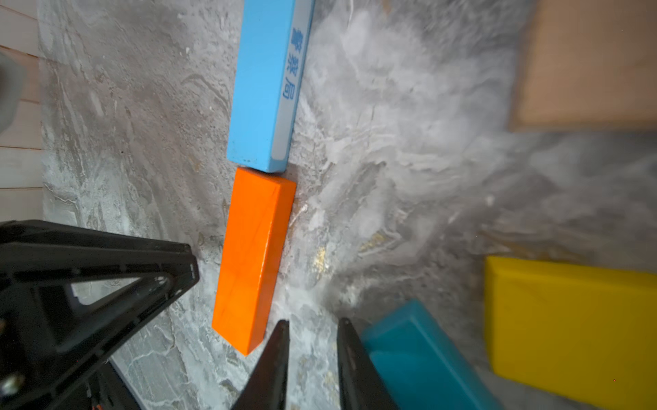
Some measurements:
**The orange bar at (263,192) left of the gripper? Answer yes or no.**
yes

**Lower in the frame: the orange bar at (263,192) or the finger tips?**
the finger tips

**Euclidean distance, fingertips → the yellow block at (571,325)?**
0.077 m

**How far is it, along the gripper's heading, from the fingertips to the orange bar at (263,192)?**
0.032 m

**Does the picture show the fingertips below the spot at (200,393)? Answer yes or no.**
no

